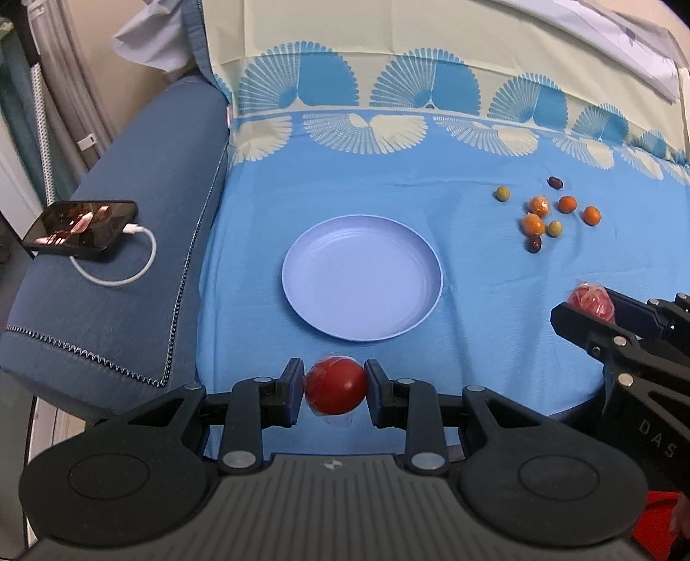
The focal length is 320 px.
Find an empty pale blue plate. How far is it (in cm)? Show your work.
Position in the image: (362, 276)
Opposite edges: (281, 278), (443, 278)
Size in pixels = 443 - 281 = 162 px
Actual size ≈ 20.0 cm
Depth = focal length · actual size / size in pixels = 320 · 20.0 / 162 = 39.5 cm
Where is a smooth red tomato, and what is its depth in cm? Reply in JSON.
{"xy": [335, 391], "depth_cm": 12.7}
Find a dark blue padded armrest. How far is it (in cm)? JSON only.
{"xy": [176, 183], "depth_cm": 38.0}
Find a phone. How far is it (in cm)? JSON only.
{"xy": [82, 230], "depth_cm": 25.3}
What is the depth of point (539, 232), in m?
0.431
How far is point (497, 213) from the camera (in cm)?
47.9
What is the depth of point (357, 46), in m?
0.539
